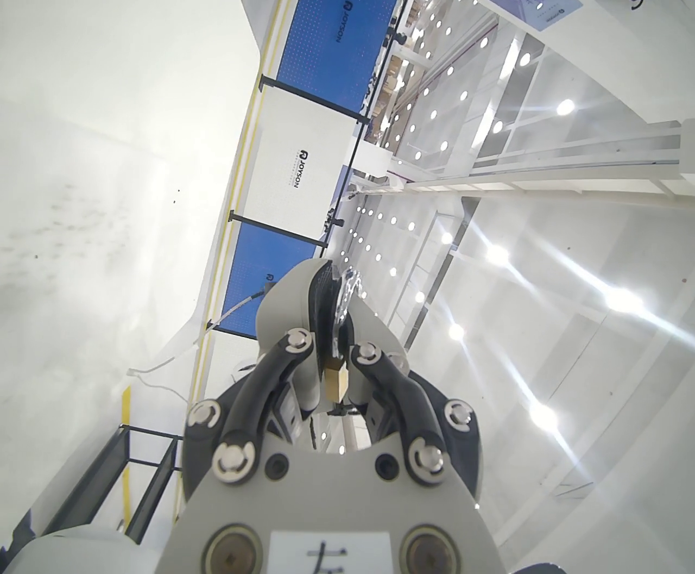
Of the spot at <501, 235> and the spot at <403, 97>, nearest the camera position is the spot at <501, 235>.
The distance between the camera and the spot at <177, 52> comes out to 0.8 feet.
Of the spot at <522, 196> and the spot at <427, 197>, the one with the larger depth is the spot at <427, 197>.
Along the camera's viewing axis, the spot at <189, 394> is 12.4 feet out.
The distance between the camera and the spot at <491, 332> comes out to 24.0 feet.
